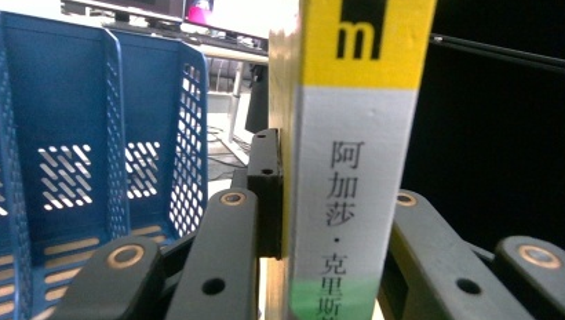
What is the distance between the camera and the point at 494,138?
1108mm

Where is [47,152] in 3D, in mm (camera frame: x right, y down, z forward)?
(-263, -8, 332)

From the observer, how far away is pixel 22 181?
0.33m

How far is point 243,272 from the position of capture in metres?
0.06

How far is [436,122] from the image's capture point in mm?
1279

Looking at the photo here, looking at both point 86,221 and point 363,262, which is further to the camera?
point 86,221

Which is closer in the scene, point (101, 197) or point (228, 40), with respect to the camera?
point (101, 197)

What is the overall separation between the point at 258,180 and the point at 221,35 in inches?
84.51

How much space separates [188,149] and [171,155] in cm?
5.7

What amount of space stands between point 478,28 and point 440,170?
572mm

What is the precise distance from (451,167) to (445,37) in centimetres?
52.0

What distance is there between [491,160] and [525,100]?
23.7 cm

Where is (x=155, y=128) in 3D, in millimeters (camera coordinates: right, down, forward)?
(-169, -41, 395)

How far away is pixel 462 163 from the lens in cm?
120.8

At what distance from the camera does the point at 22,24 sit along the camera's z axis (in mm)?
273

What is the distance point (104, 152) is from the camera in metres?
0.37

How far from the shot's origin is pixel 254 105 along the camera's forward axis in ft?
7.70

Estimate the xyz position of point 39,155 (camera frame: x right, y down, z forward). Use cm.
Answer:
(-27.0, -0.5, 32.9)

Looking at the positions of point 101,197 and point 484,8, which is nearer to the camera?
point 101,197

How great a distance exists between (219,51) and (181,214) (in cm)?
146.4

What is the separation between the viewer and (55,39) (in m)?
0.29

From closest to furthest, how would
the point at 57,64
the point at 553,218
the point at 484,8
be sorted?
the point at 57,64, the point at 553,218, the point at 484,8

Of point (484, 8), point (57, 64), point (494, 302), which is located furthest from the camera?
point (484, 8)
